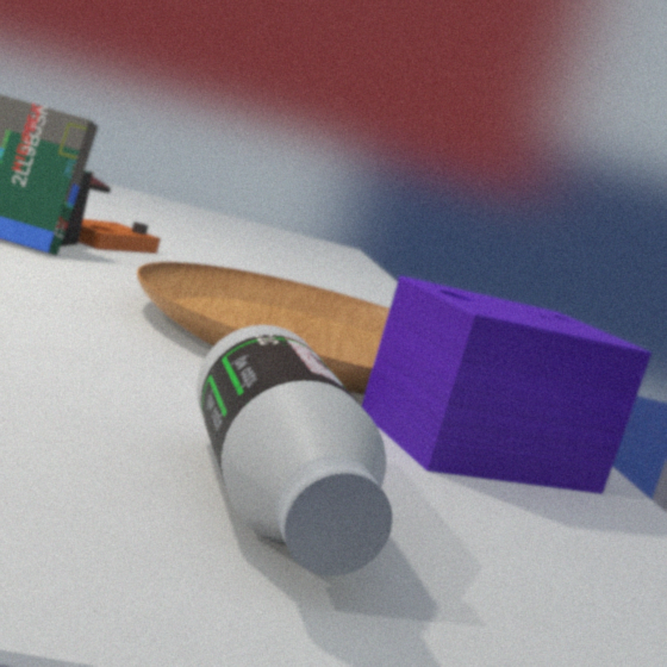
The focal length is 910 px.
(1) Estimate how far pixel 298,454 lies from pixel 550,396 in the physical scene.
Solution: ~18.9 cm
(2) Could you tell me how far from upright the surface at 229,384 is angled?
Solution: ~27 deg
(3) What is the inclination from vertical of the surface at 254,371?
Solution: ~49 deg
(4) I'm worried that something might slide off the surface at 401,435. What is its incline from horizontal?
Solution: ~90 deg
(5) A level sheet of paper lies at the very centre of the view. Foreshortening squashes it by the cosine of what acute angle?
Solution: ~80 deg
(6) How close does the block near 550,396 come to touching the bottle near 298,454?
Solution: ~6.0 cm
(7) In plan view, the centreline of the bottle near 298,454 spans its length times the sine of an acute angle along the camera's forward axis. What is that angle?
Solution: ~75 deg
